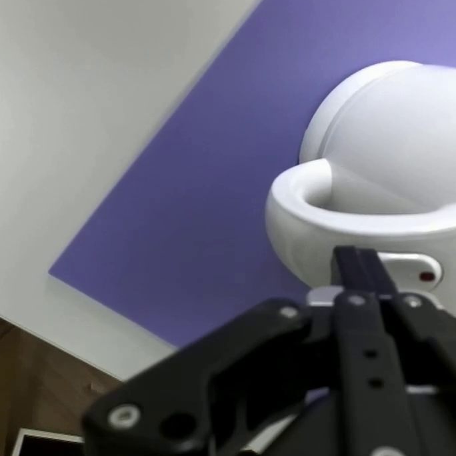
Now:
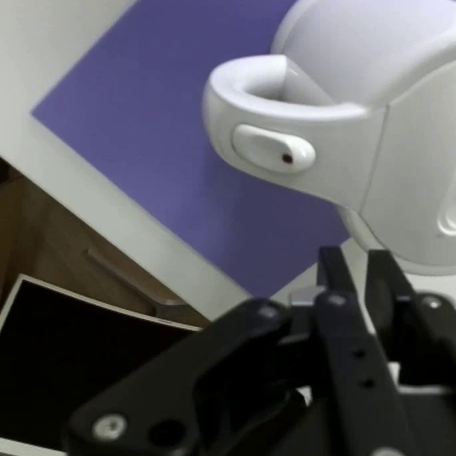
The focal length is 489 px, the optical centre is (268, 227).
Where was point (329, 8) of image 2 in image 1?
[372, 106]
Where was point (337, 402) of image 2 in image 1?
on the gripper
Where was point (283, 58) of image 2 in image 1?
[325, 163]
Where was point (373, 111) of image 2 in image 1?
out of view
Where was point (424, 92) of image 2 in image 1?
out of view
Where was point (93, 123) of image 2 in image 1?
[121, 267]
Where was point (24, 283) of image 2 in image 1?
[26, 439]
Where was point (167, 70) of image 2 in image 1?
[195, 196]
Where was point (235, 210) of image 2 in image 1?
hidden
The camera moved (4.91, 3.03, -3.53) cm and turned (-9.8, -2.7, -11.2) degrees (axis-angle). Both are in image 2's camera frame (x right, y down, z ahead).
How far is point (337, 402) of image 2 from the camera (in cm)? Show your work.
Same point in image 1: it moves with the camera, so can't triangulate
Depth by eye ≈ 8.3 cm
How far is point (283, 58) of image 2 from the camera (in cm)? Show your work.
Same point in image 1: (325, 163)
Lens distortion: small
With the camera's turn undone = (325, 163) rotated by (9.8, 2.7, 11.2) degrees = (371, 90)
Disparity in x = 371 − 283 = 88 px
Pixels from centre = 371 − 268 = 103 px
Depth = (focal length × move right − pixels from centre × move ahead) ÷ disparity = (489 × 4.91 − 103 × (-3.53)) ÷ 88 = (2400.99 − (-363.59)) ÷ 88 = 2764.58 ÷ 88 = 31.4 cm
